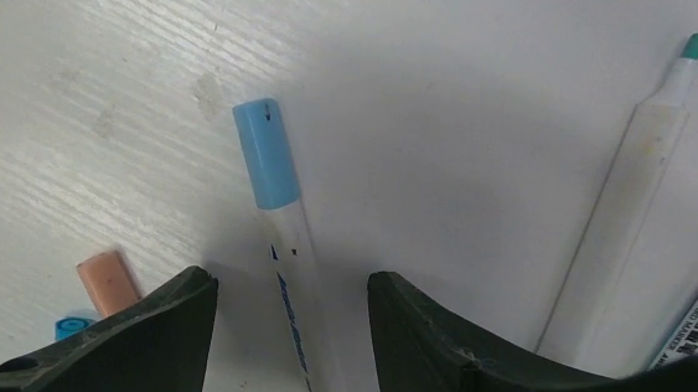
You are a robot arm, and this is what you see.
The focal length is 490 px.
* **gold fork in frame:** N
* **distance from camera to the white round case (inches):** no white round case visible
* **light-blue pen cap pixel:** (268,155)
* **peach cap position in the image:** (109,283)
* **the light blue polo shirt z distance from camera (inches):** not visible
